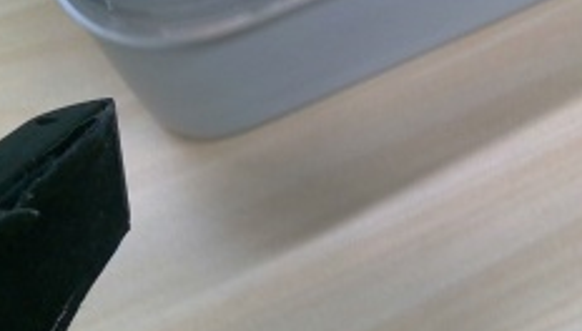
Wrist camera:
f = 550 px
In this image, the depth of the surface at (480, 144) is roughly 21.1 cm.
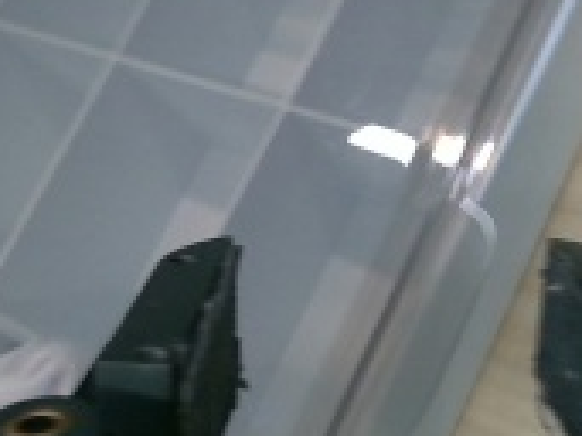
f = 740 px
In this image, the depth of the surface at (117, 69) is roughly 21.2 cm.
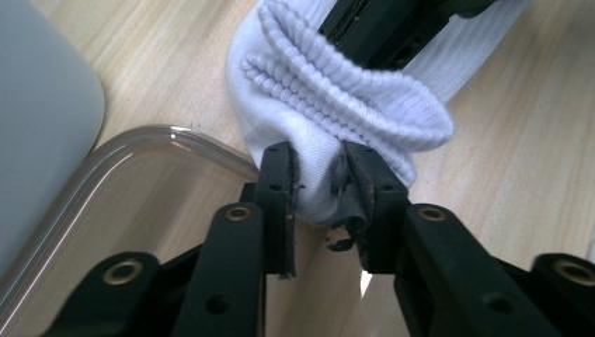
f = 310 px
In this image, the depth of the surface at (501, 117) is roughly 13.6 cm.
